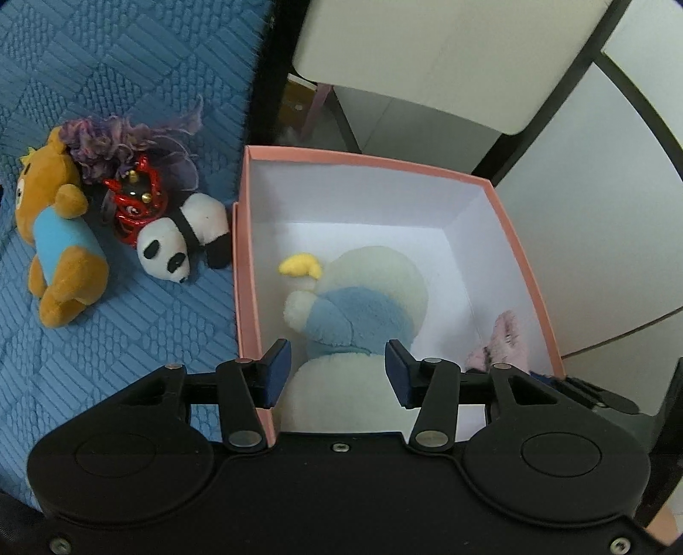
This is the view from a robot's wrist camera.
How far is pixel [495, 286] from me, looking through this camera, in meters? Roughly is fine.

Roughly 0.38 meters from the viewpoint.

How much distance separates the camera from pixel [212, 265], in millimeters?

Somewhere near 308 millimeters.

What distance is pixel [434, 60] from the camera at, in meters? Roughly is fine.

0.23 meters.

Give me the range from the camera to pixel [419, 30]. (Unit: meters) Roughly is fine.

Approximately 0.20 meters.

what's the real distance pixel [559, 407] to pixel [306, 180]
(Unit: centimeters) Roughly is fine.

Roughly 29 centimeters in a straight line.

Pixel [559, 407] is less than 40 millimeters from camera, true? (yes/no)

No.

